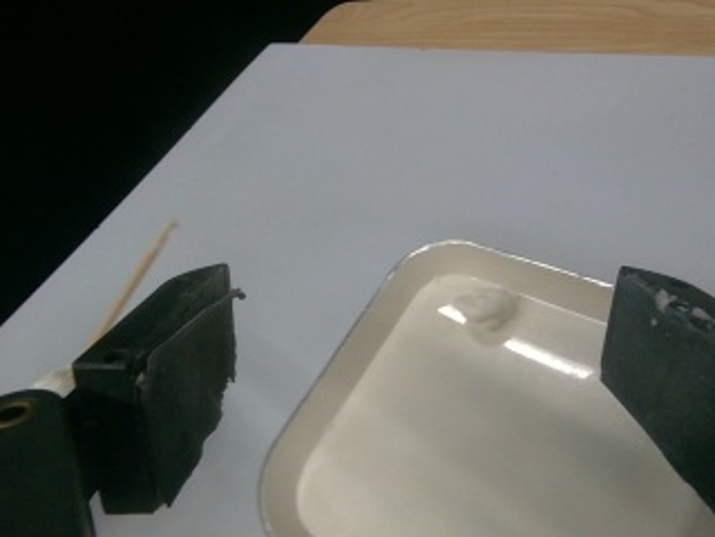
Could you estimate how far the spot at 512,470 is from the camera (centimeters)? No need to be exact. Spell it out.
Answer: eighteen centimetres
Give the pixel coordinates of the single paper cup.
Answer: no single paper cup in view
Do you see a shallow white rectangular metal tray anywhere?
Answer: yes
